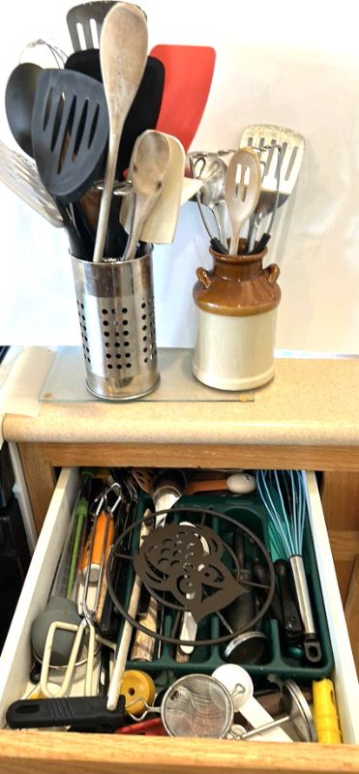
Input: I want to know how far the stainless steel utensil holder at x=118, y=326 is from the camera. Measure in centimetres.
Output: The stainless steel utensil holder at x=118, y=326 sits about 117.5 centimetres away.
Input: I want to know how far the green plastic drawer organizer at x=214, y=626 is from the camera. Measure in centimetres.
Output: The green plastic drawer organizer at x=214, y=626 sits about 109.9 centimetres away.
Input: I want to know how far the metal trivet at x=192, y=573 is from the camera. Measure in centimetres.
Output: The metal trivet at x=192, y=573 sits about 111.1 centimetres away.
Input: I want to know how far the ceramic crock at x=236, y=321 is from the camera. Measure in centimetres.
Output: The ceramic crock at x=236, y=321 sits about 118.1 centimetres away.
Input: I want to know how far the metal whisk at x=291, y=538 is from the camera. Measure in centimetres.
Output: The metal whisk at x=291, y=538 sits about 123.8 centimetres away.
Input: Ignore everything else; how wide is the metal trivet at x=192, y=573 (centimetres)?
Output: Somewhere near 20.5 centimetres.
